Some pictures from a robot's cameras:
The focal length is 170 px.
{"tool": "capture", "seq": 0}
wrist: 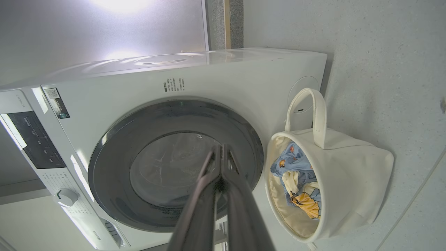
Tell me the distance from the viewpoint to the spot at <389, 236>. About 39.6 cm.
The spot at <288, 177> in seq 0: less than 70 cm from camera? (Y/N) Y.
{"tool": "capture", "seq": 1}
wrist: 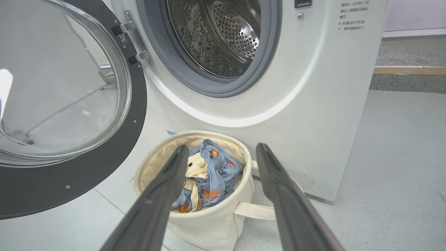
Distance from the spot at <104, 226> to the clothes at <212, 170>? About 47.1 cm.
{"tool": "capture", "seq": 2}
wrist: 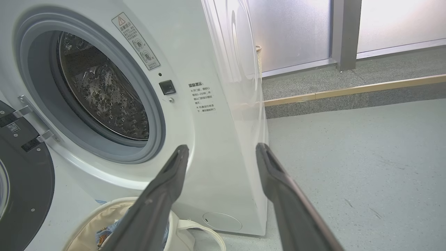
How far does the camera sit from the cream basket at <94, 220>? About 47.0 cm.
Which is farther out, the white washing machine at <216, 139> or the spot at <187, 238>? The spot at <187, 238>.
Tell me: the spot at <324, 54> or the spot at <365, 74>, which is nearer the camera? The spot at <365, 74>.
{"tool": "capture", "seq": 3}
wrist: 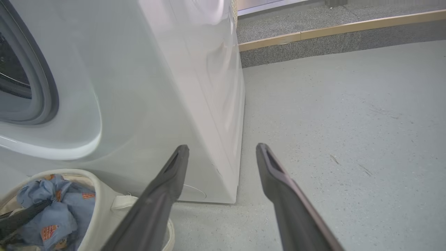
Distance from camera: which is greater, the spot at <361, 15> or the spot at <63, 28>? The spot at <361, 15>.
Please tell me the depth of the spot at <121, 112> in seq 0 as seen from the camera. About 40.5 cm.
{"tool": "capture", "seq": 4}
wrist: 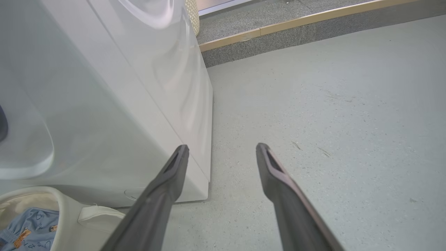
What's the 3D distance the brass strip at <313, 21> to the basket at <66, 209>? About 97.2 cm.
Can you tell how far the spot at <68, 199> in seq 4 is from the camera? About 29.1 cm.
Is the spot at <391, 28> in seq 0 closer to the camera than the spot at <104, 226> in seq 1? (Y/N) Y.
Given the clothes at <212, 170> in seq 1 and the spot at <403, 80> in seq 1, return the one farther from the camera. The spot at <403, 80> in seq 1.
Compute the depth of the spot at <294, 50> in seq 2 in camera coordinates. About 111.6 cm.
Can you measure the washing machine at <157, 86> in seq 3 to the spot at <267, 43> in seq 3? About 71.6 cm.
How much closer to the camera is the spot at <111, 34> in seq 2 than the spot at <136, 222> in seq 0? 28.0 cm.
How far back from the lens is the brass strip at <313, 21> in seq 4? About 71.4 cm.
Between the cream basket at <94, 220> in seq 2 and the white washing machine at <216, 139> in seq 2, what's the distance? About 45.8 cm.
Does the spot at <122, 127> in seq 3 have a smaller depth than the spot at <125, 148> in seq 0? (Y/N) Y.
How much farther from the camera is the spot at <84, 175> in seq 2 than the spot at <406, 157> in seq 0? 15.7 cm.
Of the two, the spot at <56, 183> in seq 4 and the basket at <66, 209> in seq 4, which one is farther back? The spot at <56, 183> in seq 4.
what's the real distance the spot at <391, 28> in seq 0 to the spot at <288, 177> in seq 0 About 41.6 cm.
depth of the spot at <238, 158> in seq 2 About 30.8 cm.
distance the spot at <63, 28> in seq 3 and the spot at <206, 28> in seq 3 About 17.9 cm.
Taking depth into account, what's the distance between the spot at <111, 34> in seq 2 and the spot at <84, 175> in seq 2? About 46.2 cm.
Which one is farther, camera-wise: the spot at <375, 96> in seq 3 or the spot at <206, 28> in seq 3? The spot at <375, 96> in seq 3.
